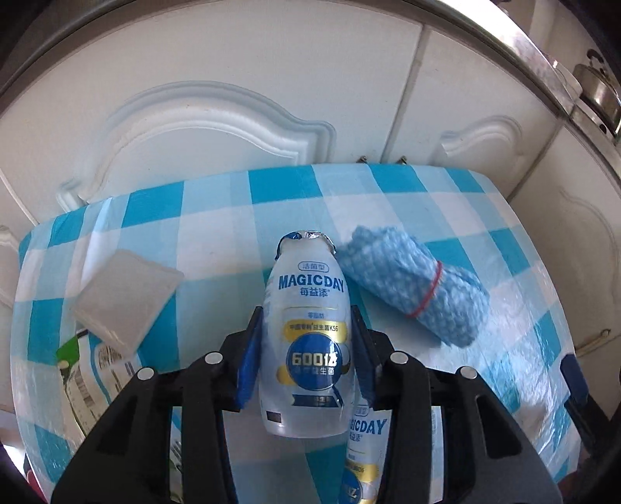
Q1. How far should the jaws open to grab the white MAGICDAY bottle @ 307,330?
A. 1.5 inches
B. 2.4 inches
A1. A

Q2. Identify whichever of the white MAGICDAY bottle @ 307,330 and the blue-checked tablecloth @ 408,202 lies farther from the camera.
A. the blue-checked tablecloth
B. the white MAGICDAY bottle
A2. A

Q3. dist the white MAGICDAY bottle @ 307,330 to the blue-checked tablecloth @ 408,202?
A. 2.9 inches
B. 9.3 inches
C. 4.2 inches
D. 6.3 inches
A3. D

